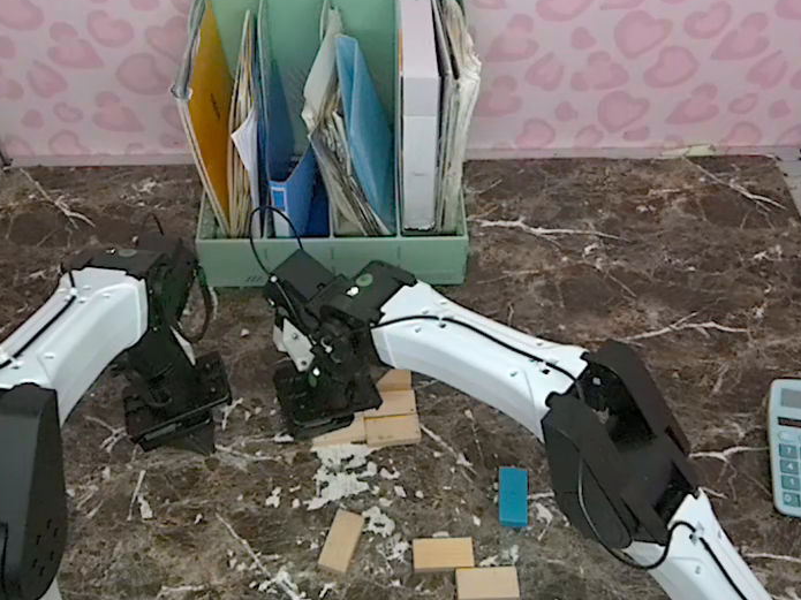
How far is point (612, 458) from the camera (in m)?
0.597
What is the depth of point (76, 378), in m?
0.580
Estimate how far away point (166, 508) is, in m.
0.911
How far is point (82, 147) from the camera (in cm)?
126.6
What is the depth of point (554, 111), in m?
1.221
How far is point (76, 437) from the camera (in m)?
0.962
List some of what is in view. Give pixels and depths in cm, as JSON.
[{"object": "small teal rectangular block", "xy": [515, 485], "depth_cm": 91.6}, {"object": "papers and folders stack", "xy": [303, 127], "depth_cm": 95.7}]
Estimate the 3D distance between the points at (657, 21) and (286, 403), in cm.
68.4
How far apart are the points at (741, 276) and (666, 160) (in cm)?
21.3
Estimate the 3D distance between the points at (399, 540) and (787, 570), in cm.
39.0
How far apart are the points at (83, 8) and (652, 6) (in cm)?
71.9
